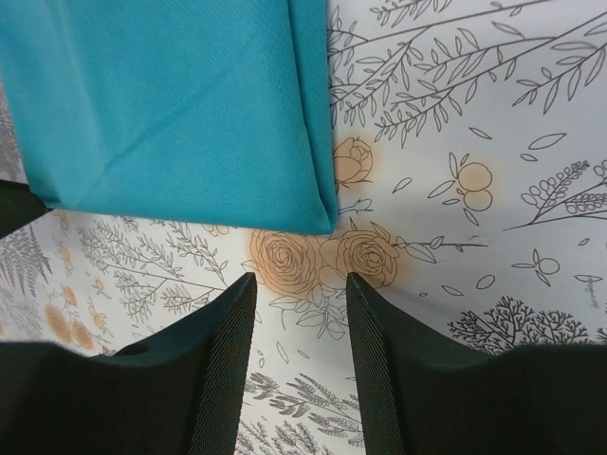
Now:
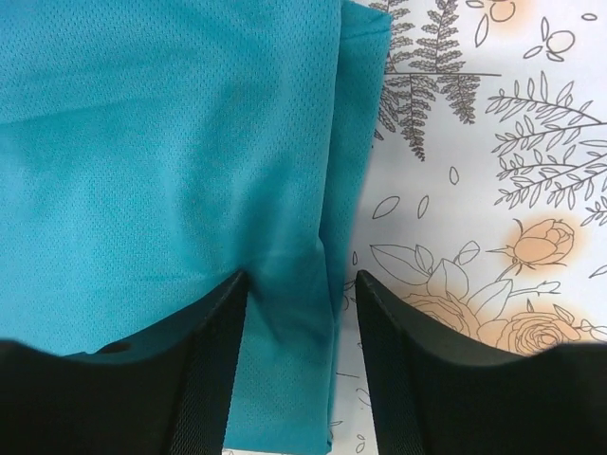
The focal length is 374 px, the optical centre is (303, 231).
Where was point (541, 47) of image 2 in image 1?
out of view
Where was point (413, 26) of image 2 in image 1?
out of view
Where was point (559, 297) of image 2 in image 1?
[373, 214]
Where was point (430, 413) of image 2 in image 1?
on the gripper
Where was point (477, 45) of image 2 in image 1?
out of view
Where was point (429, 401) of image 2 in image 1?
on the gripper
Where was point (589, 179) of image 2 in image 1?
[371, 95]
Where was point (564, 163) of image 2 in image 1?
[349, 83]
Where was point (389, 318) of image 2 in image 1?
on the gripper
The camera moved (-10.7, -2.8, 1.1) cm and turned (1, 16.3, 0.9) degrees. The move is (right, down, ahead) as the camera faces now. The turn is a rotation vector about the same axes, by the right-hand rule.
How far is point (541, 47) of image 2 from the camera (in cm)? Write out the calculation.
Same point in image 1: out of view, so can't triangulate
Depth ~ 11.2 cm
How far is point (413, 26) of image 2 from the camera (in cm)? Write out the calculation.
Same point in image 1: out of view, so can't triangulate
Depth ~ 11.9 cm
